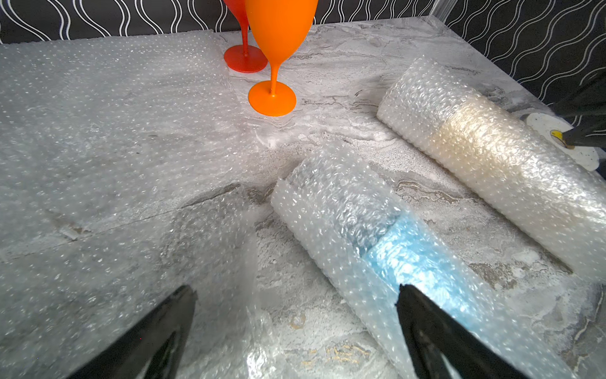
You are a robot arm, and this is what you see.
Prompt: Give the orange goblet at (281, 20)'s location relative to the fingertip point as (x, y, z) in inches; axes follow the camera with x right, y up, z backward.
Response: (-0.7, 7.9, -4.6)

